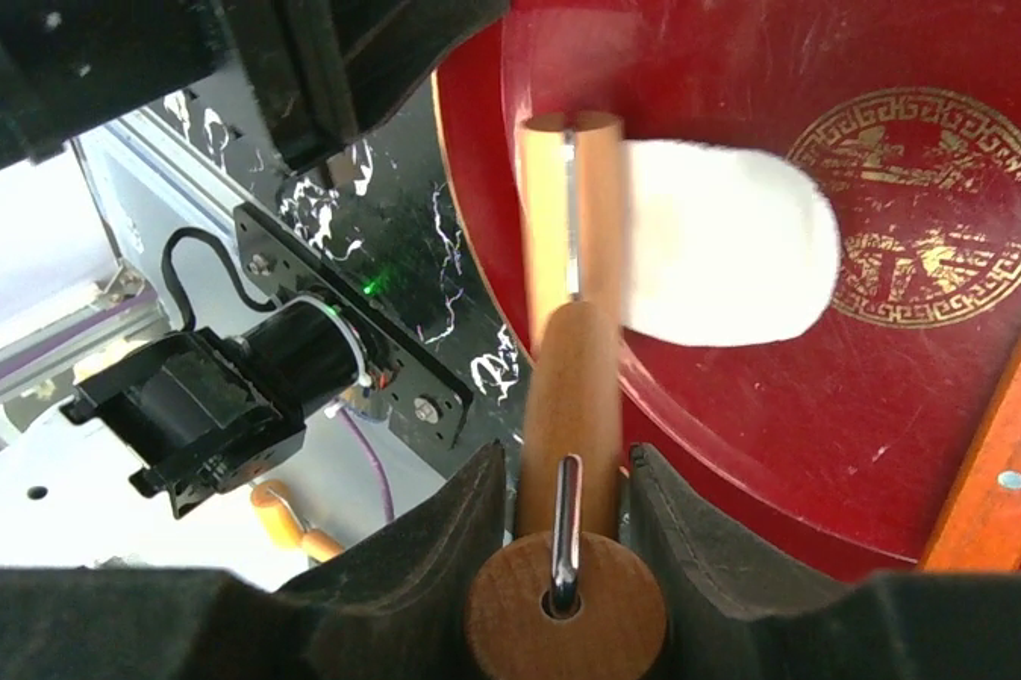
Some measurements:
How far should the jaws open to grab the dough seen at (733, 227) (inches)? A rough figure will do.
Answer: 3 in.
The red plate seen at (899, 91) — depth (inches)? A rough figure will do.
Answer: 6 in.
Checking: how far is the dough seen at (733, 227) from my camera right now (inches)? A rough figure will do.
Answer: 8 in.
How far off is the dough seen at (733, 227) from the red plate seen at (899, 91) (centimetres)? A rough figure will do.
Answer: 6 cm.
